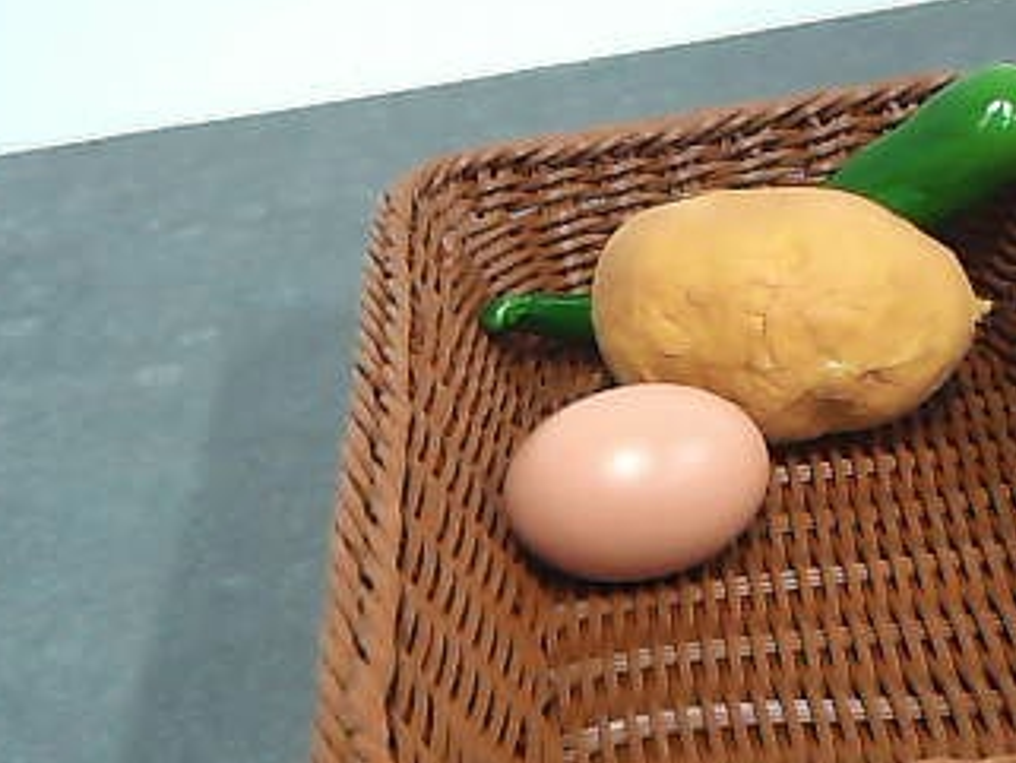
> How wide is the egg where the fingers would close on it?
Approx. 0.043 m.
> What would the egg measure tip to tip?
Approx. 0.060 m.
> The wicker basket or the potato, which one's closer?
The wicker basket.
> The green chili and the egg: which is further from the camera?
The green chili.
